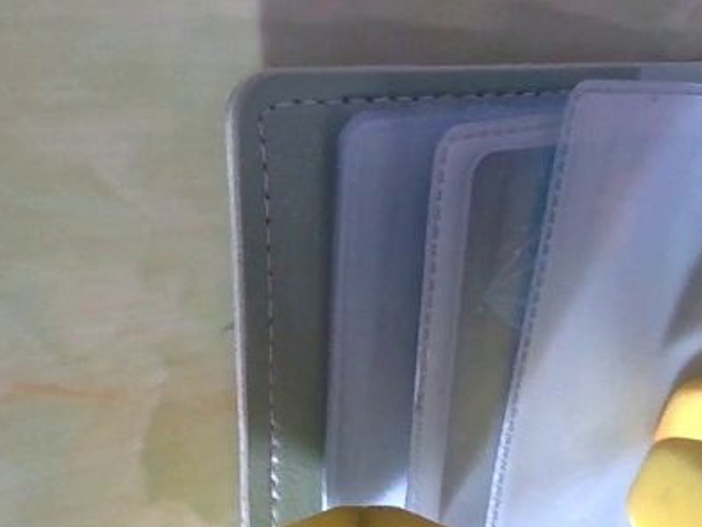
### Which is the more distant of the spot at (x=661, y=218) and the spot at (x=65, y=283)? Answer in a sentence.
My answer is the spot at (x=661, y=218).

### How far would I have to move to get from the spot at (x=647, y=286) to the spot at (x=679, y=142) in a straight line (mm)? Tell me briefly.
Just about 22 millimetres.

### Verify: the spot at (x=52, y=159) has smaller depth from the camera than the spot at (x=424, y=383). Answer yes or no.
yes

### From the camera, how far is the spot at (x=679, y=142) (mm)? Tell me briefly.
About 102 millimetres.

